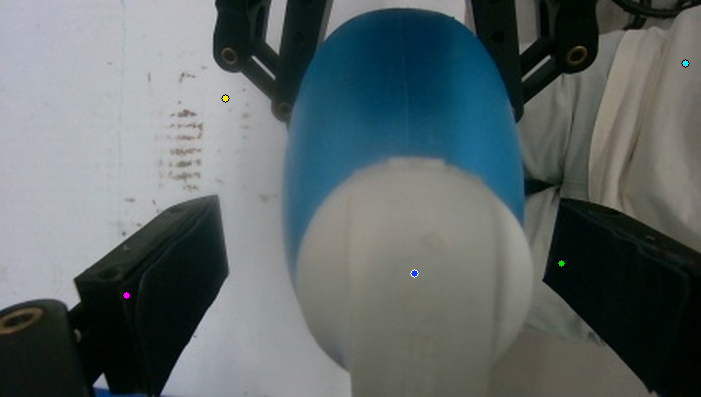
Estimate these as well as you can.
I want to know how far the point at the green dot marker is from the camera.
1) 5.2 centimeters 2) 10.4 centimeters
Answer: 2) 10.4 centimeters
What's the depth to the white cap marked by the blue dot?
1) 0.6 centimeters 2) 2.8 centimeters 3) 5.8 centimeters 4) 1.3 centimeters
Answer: 3) 5.8 centimeters
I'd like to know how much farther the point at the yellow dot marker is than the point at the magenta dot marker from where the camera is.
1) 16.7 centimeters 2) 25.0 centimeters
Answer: 2) 25.0 centimeters
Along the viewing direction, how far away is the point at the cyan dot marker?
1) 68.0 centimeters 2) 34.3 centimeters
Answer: 2) 34.3 centimeters
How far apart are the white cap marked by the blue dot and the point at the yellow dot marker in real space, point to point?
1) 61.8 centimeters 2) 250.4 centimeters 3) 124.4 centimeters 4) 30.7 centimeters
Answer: 4) 30.7 centimeters
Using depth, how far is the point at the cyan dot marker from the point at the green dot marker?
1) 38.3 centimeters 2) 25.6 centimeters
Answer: 1) 38.3 centimeters
